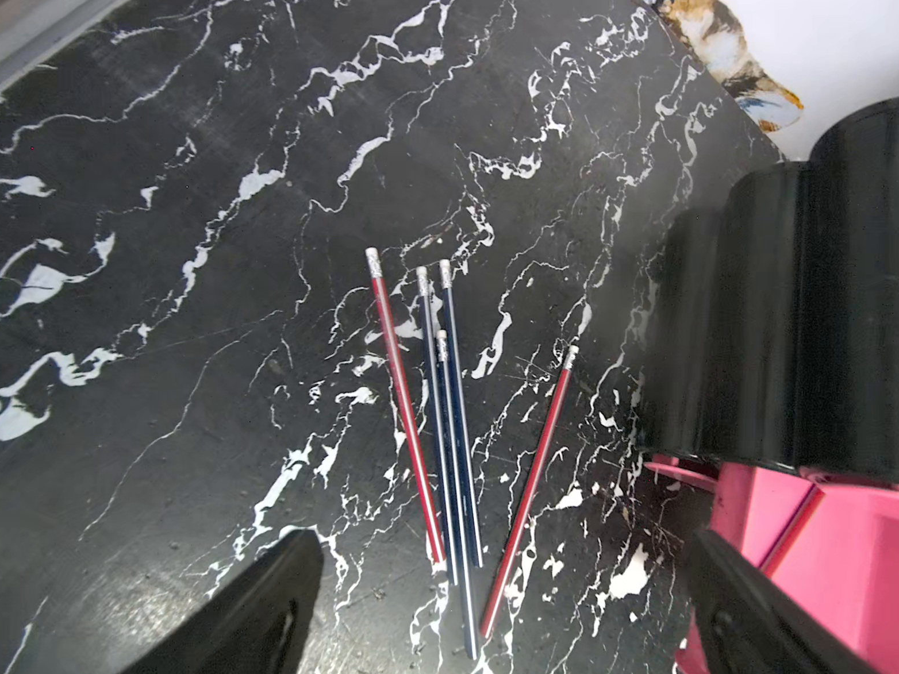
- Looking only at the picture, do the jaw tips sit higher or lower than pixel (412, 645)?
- higher
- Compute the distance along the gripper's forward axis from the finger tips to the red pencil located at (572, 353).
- 193 millimeters
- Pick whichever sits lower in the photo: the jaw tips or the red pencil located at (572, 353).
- the jaw tips
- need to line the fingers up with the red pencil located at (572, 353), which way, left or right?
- right
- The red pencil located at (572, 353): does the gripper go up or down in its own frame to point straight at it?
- down
